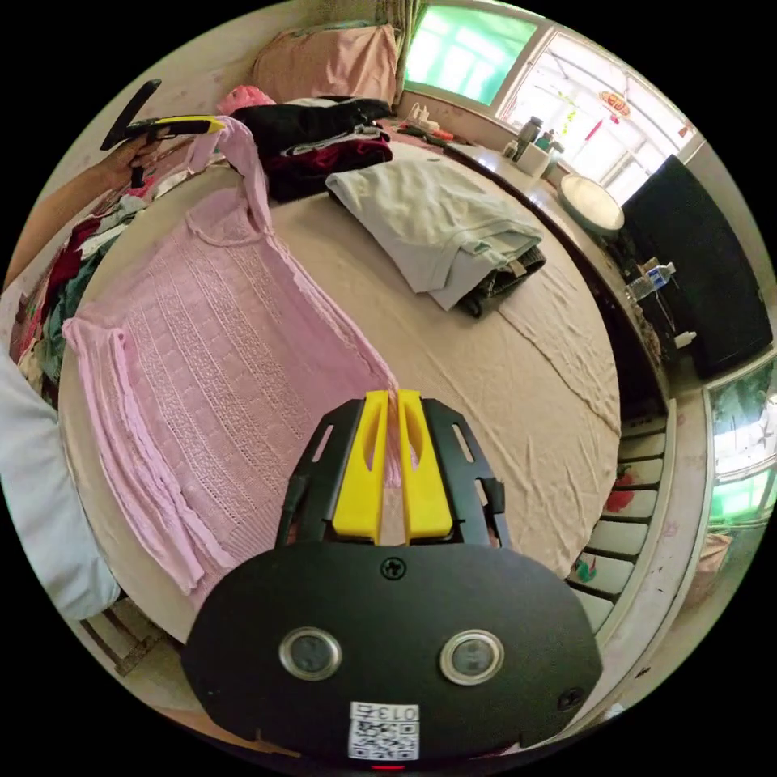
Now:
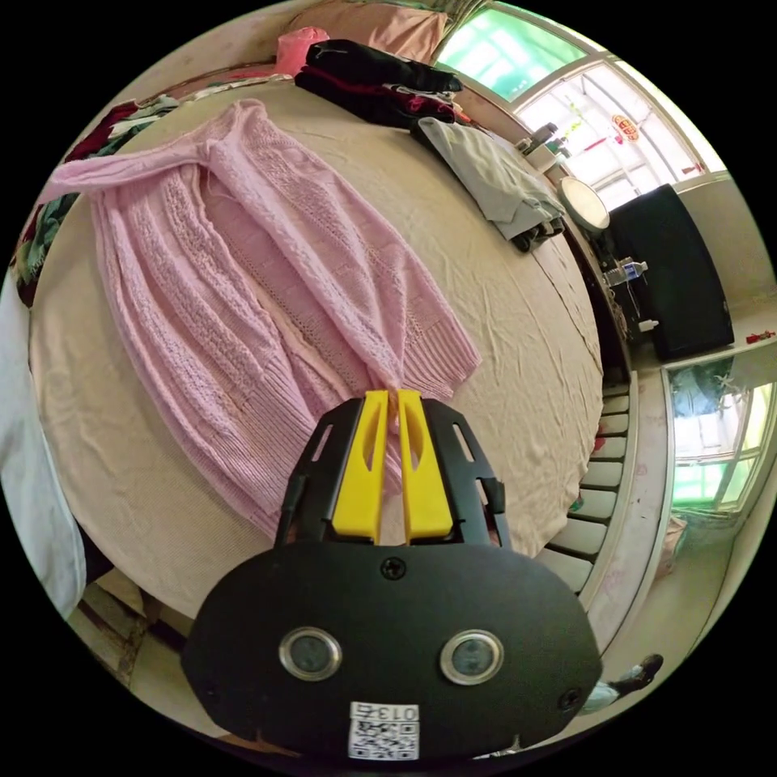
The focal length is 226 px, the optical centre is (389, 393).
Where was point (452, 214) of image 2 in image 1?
[352, 312]
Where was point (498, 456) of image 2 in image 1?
hidden
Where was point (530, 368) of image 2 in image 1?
hidden
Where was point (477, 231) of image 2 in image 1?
[390, 320]
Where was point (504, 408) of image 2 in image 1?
hidden
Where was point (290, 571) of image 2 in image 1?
on the gripper
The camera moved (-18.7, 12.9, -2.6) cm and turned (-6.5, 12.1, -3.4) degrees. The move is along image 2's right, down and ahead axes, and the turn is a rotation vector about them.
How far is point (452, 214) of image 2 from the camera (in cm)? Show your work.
Match in image 1: (352, 312)
Lens distortion: too large to triangulate
Depth ~ 26.7 cm
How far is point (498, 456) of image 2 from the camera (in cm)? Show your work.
Match in image 1: hidden, so can't triangulate
Depth ~ 24.0 cm
